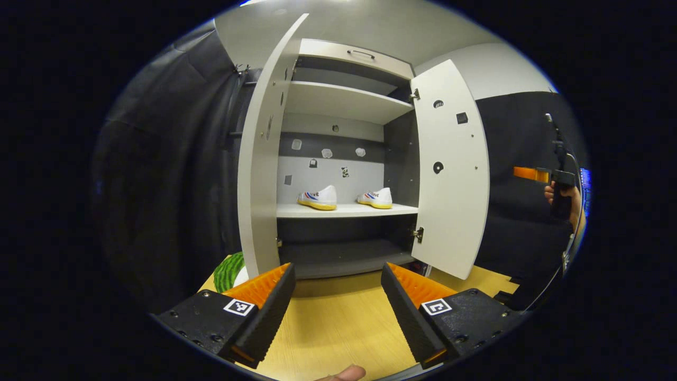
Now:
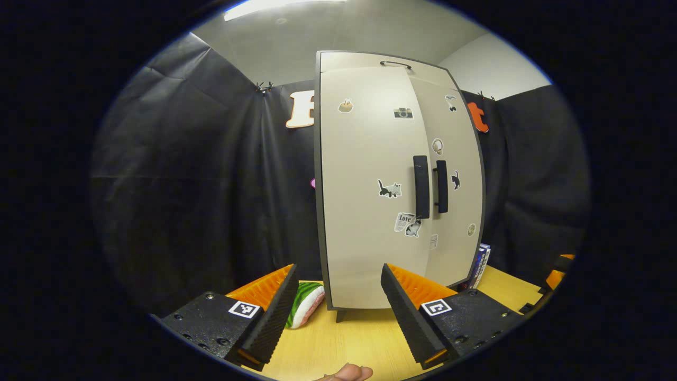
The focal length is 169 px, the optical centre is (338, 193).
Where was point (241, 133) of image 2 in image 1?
[210, 105]
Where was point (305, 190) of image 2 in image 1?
hidden
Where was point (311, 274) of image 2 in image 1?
hidden
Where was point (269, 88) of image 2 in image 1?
[245, 70]
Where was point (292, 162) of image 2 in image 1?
hidden
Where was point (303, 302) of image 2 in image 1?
[243, 268]
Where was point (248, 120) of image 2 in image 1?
[219, 94]
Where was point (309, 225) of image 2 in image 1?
hidden
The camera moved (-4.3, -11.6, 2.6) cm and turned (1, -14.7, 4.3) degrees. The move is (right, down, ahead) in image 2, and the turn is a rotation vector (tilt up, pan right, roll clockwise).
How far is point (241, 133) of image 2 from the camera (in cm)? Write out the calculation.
Same point in image 1: (210, 105)
Lens distortion: too large to triangulate
Estimated depth ~ 67.6 cm
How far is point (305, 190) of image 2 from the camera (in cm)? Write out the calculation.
Same point in image 1: hidden, so can't triangulate
Estimated depth ~ 85.3 cm
